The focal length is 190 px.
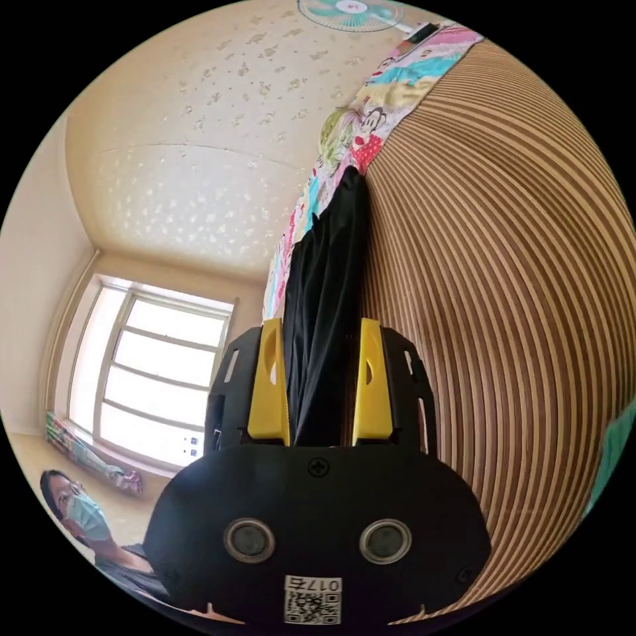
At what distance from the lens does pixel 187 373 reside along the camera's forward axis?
1.72 meters

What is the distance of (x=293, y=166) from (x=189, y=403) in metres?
2.31

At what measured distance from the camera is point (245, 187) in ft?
3.60

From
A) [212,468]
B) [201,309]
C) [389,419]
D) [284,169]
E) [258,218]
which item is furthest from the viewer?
[201,309]

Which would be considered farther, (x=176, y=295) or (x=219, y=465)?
(x=176, y=295)

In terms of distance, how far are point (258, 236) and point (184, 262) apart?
1.09m

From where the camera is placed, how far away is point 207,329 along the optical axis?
2.03 metres

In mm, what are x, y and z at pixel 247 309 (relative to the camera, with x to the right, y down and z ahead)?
(-830, -215, 2091)

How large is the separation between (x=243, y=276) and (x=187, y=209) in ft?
3.39

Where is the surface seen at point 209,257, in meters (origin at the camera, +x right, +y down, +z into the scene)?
(-1.209, -0.774, 1.776)

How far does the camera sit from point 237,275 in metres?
2.10

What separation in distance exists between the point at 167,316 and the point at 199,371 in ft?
2.74

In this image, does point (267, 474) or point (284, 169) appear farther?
point (284, 169)

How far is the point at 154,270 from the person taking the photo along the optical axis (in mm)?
1719

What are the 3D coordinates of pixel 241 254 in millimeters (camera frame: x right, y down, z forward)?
(-802, -758, 1770)

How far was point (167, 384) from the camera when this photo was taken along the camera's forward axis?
1.56m

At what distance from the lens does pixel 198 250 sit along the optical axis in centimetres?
165.9

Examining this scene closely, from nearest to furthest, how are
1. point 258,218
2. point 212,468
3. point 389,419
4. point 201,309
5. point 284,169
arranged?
point 212,468
point 389,419
point 284,169
point 258,218
point 201,309

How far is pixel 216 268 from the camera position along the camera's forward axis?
1.96 meters

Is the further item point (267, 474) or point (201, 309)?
point (201, 309)

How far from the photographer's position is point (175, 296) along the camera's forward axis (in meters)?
1.88

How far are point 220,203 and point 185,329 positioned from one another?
1.48 meters

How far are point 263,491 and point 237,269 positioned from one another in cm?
226.9
